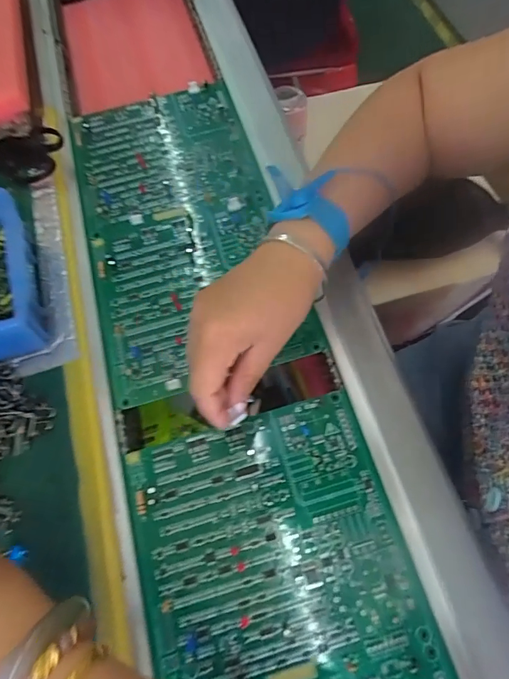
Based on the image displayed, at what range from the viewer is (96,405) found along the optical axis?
1.106 ft

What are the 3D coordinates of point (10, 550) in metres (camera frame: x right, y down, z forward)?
(-0.176, 0.151, 0.293)

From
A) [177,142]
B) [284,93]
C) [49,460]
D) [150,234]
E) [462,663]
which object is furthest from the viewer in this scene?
[284,93]

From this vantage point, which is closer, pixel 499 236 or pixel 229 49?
pixel 229 49

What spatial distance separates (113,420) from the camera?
1.109 ft

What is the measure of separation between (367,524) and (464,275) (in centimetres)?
44.6

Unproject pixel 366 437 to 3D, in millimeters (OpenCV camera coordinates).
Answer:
(89, 78, 325)

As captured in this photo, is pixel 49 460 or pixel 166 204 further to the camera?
pixel 166 204

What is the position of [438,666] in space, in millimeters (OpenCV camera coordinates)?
(121, 215, 268)

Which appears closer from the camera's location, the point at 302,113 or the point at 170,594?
the point at 170,594

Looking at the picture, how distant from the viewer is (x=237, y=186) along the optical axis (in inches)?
16.88

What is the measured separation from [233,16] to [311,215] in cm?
42.8

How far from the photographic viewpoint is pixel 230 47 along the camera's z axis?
0.50 metres

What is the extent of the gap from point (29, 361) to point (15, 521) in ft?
0.41

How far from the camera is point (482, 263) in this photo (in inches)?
23.60

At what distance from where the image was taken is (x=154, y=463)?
0.33 meters

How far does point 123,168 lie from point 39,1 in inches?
13.39

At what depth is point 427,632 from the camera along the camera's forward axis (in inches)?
10.84

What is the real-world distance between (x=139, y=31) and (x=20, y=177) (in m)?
0.41

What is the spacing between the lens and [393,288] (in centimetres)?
58.8

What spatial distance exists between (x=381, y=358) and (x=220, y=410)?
152mm

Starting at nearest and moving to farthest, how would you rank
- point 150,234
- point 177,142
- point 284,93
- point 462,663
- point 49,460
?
point 462,663 < point 49,460 < point 150,234 < point 177,142 < point 284,93

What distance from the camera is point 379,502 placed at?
12.03 inches
